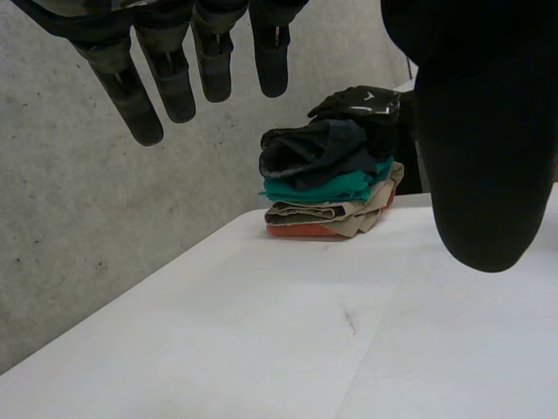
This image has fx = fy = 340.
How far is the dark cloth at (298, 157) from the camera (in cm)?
60.1
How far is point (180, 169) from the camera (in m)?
0.842
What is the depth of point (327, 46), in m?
1.497
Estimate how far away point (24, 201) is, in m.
0.579
